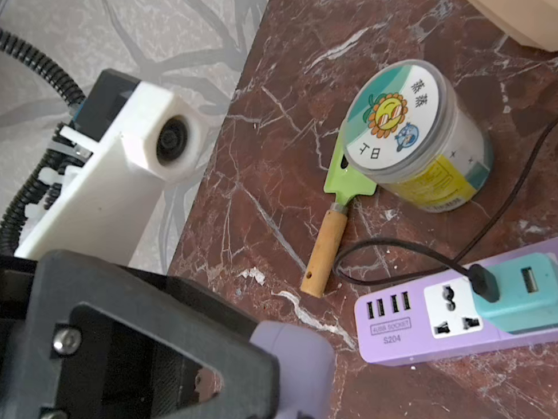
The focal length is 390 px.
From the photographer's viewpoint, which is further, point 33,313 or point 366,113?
point 366,113

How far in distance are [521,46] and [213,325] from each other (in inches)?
13.14

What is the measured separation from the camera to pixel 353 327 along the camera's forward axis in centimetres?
34.9

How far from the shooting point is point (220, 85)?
0.70 metres

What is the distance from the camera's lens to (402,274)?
331mm

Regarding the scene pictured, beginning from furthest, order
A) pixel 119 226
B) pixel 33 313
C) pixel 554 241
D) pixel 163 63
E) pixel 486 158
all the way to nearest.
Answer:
pixel 163 63 > pixel 486 158 > pixel 554 241 > pixel 119 226 > pixel 33 313

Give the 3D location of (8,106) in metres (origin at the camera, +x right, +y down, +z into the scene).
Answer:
(-0.372, -0.132, 0.529)

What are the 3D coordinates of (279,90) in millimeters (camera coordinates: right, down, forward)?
(-1, -157, 552)

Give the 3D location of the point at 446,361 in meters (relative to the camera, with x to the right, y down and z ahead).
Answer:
(0.123, 0.105, 0.284)

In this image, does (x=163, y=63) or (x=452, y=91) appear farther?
(x=163, y=63)

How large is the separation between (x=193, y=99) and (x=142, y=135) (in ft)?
1.83

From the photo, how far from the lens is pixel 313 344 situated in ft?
0.38

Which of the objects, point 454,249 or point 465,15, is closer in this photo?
point 454,249

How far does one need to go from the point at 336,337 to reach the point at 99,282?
28.3 cm

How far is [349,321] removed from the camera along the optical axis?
0.35 meters

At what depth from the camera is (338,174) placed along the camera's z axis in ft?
1.36

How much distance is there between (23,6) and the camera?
1.694 ft

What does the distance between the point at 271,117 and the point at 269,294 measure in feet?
0.77

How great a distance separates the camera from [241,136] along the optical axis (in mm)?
588

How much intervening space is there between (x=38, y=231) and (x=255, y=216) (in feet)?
1.20

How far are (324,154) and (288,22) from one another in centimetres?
25.4

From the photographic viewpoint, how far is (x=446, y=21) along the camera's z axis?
0.38 metres

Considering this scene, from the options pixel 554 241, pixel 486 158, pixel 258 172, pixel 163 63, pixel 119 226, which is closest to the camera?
pixel 119 226
